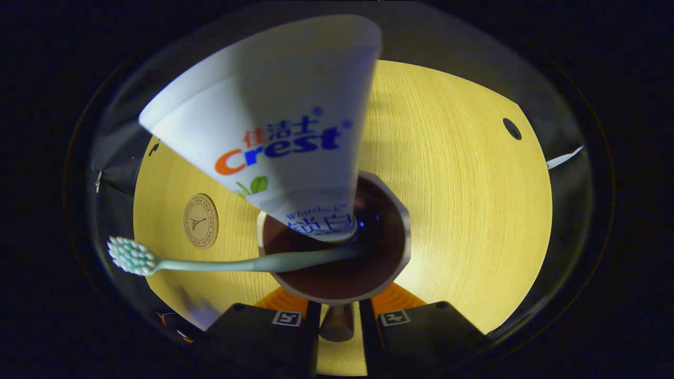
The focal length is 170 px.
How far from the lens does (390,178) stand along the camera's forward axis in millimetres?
177

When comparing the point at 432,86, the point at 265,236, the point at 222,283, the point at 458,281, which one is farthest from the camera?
the point at 432,86

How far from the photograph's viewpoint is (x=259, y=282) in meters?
0.168

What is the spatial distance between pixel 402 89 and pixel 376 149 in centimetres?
13.8

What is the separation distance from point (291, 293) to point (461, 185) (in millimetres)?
211

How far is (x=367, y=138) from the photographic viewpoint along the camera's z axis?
0.619 feet

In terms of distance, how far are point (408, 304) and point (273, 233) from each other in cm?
9.1

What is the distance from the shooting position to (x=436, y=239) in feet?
0.523

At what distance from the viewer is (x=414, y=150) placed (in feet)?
0.593

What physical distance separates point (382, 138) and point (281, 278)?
0.188 m

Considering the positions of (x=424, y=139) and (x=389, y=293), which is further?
(x=424, y=139)

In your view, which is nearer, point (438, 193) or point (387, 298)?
point (387, 298)

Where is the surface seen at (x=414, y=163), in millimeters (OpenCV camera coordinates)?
(88, -40, 178)

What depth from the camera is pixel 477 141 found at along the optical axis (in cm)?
17.5

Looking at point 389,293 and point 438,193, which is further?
point 438,193

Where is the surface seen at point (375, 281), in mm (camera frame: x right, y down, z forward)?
(19, 51, 75)

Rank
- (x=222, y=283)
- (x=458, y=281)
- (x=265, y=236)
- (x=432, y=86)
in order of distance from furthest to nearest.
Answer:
(x=432, y=86) > (x=222, y=283) > (x=458, y=281) > (x=265, y=236)

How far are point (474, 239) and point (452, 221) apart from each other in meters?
0.047

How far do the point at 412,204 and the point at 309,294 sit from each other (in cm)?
14.4

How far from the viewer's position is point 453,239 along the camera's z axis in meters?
0.157

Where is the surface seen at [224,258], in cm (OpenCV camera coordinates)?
(-15.5, 9.9, 17.7)

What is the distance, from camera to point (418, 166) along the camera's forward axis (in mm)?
177

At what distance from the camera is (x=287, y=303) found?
8.0cm
